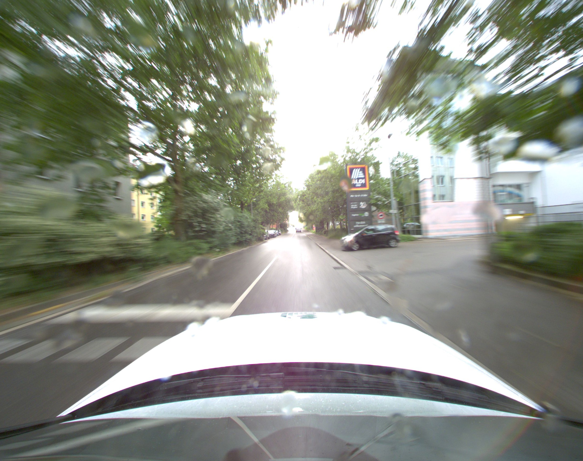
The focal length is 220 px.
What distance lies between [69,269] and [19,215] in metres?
1.48

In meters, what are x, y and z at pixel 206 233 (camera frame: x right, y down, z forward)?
(-5.40, 0.28, 13.23)

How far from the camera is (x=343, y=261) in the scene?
10.2 meters

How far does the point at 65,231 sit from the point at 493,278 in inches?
399

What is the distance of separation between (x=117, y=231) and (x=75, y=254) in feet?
4.14

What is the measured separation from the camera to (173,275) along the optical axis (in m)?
7.82

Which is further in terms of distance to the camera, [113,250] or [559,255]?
[113,250]

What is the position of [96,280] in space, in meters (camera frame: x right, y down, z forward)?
(-5.33, 1.35, 5.84)

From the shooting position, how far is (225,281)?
674 cm

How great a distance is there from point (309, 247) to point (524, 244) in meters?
13.2

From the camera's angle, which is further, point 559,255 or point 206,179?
point 206,179

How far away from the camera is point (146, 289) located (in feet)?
19.6

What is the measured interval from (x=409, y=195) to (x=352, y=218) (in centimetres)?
742

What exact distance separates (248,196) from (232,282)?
2111cm

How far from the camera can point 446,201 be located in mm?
20368

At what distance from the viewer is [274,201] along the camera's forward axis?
60.1 metres

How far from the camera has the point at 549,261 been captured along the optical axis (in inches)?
192

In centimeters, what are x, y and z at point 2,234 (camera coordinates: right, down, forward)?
(-581, 11, 432)

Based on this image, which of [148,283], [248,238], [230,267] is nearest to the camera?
[148,283]

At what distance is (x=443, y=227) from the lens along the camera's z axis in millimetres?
20196

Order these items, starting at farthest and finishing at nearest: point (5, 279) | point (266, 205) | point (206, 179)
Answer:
1. point (266, 205)
2. point (206, 179)
3. point (5, 279)

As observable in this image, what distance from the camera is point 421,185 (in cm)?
2061

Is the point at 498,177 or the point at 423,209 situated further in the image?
the point at 498,177
